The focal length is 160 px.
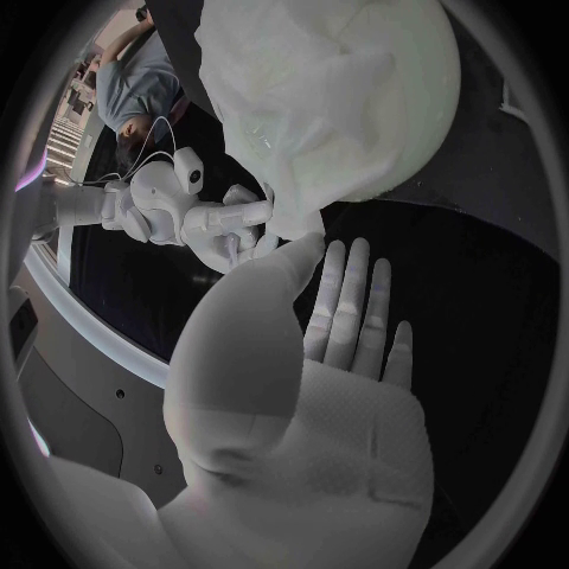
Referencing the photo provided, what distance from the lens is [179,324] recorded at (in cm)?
113.5

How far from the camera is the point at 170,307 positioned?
106.2cm

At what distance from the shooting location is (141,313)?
3.222 feet

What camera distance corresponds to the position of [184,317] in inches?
44.46

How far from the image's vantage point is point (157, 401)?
2.986 feet

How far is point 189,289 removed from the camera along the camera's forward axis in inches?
42.36

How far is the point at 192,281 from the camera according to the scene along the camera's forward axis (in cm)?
106.7

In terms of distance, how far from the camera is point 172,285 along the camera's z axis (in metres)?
1.01
